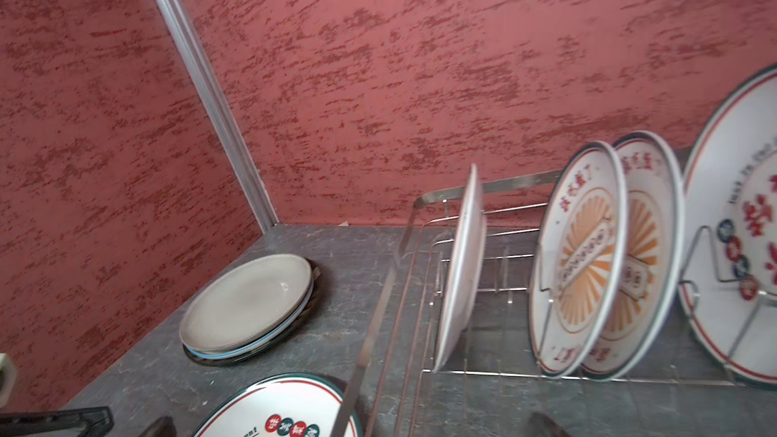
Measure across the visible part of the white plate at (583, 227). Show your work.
True size ≈ 16.6 cm
Opposite edges: (556, 376), (601, 142)
Size in the image = √((601 − 556)² + (376 − 142)²) = 238 px
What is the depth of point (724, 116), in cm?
27.7
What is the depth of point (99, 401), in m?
0.51
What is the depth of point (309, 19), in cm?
55.6
